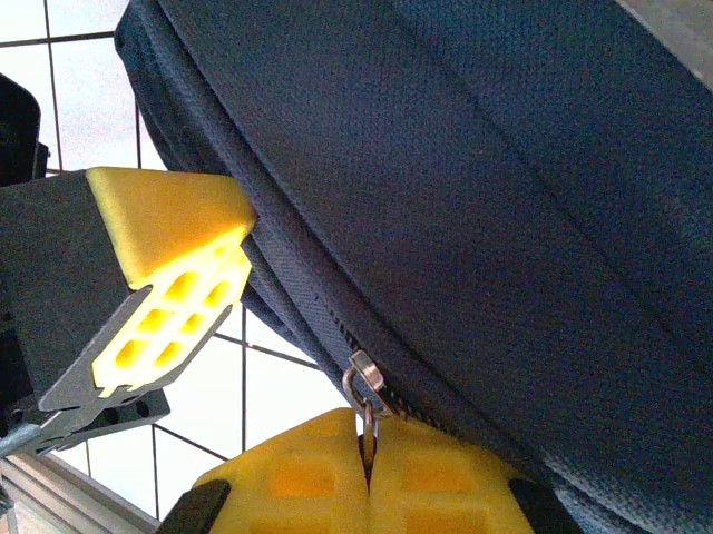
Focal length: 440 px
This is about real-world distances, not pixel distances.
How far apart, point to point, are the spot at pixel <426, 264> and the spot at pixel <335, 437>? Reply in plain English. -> Roughly 3 cm in a straight line.
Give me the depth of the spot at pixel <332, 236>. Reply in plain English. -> Estimated at 8 cm.
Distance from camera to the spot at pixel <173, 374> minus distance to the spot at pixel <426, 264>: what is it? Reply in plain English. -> The spot at pixel <173, 374> is 7 cm farther back.
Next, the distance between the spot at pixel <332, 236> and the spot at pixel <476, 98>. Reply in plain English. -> 4 cm
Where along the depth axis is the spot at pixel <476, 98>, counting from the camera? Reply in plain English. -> 8 cm from the camera.
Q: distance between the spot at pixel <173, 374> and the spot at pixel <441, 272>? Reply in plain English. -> About 11 cm.
